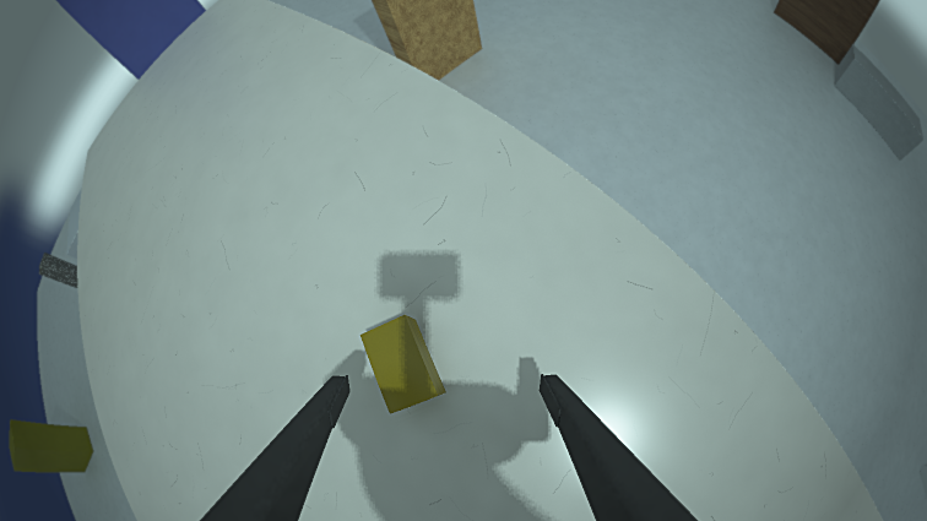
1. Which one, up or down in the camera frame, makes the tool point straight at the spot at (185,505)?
Down.
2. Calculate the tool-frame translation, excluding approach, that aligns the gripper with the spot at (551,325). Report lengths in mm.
Right by 63 mm, then up by 12 mm.
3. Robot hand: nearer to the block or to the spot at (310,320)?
The block.
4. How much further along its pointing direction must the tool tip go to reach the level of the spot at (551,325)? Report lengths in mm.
44 mm.
